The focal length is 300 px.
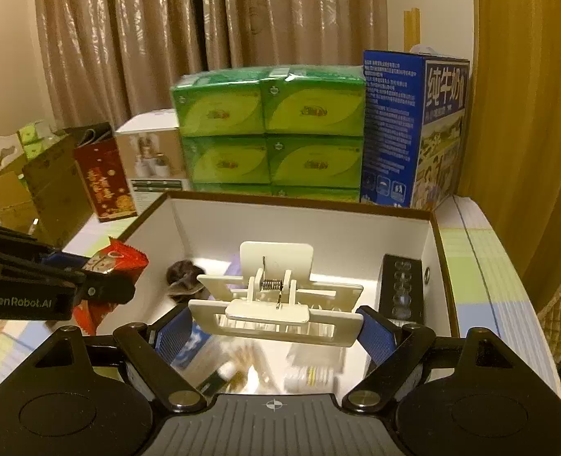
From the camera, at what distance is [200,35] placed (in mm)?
1139

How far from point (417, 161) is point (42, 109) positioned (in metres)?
2.094

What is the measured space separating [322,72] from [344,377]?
359mm

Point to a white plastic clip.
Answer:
(275, 305)

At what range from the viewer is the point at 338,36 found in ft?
3.479

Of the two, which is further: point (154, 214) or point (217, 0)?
point (217, 0)

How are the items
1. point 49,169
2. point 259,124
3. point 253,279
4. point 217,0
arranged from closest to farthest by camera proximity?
point 253,279, point 259,124, point 49,169, point 217,0

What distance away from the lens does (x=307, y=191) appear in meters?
0.452

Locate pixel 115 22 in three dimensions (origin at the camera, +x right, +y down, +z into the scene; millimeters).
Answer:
(-800, -1019, 1096)

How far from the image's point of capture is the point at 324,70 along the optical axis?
0.365 metres

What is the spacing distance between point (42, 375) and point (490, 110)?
64.8 centimetres

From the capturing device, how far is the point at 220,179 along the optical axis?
46.5 centimetres

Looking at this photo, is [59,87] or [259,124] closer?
[259,124]

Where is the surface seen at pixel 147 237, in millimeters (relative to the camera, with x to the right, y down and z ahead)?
(-166, 11, 358)

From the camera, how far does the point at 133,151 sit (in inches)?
17.94

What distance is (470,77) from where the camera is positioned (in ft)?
1.413

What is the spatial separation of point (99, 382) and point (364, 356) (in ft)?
0.974

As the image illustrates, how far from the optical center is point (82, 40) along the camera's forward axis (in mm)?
1161
